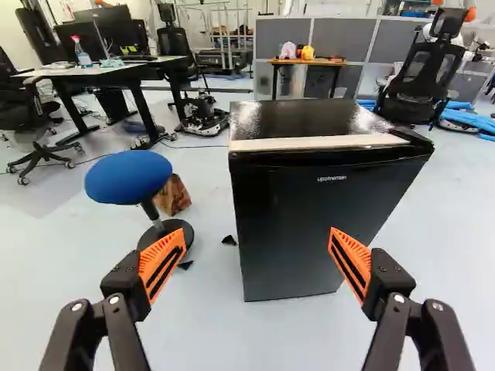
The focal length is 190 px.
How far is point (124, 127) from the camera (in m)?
2.604
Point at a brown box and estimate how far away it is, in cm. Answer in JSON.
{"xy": [173, 195], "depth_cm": 122.1}
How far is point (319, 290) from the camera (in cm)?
87.5
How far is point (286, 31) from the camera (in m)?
2.457
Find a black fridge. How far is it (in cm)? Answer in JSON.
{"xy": [317, 208], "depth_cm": 49.0}
